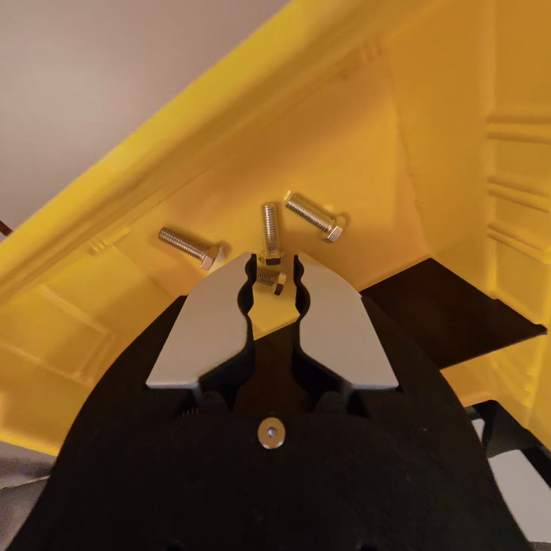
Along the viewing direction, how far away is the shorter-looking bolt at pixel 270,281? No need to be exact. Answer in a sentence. Seen from the camera, the shorter-looking bolt at pixel 270,281 lies at a depth of 16 cm.
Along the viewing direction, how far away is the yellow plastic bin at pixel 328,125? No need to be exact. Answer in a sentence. Seen from the camera, the yellow plastic bin at pixel 328,125 lies at a depth of 12 cm.
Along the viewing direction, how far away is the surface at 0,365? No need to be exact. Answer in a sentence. Seen from the camera, the surface at 0,365 lies at a depth of 9 cm.
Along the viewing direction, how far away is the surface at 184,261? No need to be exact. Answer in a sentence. Seen from the camera, the surface at 184,261 lies at a depth of 16 cm.
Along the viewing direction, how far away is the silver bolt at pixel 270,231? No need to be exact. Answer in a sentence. Seen from the camera, the silver bolt at pixel 270,231 lies at a depth of 14 cm.
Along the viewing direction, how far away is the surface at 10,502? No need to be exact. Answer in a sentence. Seen from the camera, the surface at 10,502 lies at a depth of 35 cm.
